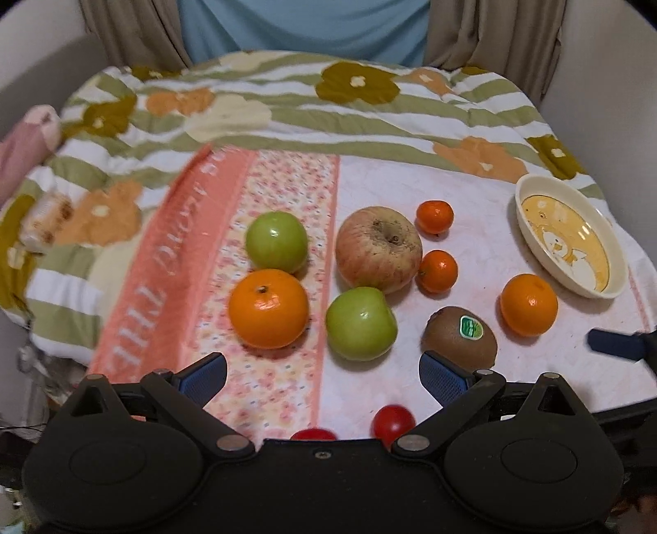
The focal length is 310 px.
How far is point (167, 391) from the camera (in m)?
0.08
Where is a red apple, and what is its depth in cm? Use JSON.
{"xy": [377, 243], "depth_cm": 21.8}
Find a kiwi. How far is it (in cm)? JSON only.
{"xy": [455, 332], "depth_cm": 20.7}
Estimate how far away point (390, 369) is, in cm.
23.2
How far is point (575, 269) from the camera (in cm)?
27.9
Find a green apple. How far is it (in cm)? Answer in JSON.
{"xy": [361, 323], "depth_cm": 20.4}
